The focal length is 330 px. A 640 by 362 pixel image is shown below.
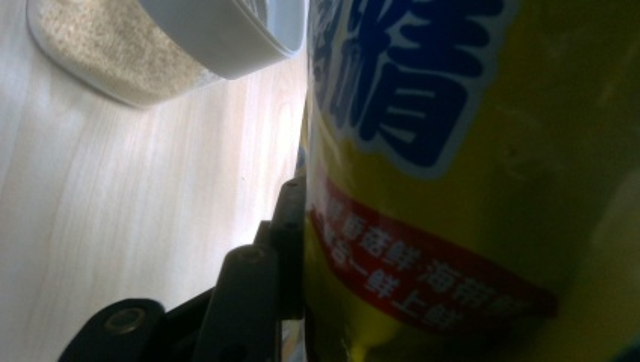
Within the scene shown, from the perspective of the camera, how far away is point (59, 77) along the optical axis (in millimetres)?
156

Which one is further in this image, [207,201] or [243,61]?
[207,201]

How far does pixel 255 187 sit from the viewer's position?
0.30m

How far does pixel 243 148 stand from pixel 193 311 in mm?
223

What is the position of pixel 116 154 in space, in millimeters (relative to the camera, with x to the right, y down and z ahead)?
(-111, -14, 179)

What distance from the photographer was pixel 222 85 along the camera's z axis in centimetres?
26.5

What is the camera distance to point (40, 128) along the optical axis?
0.483ft

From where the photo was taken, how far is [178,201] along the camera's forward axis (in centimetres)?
21.6

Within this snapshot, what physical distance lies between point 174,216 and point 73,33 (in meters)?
0.11

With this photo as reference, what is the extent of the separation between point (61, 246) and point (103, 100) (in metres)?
0.08

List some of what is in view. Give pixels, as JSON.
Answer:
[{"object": "pouch", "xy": [467, 187]}]

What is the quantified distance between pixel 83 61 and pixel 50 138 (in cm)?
4.0

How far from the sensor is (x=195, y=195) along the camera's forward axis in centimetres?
23.0

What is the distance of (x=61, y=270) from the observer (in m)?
0.15

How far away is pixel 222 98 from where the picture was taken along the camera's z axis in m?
0.26

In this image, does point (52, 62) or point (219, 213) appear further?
point (219, 213)

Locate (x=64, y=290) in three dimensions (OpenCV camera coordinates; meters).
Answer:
(-0.118, 0.051, 0.151)

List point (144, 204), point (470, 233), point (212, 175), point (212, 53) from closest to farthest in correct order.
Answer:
point (470, 233), point (212, 53), point (144, 204), point (212, 175)
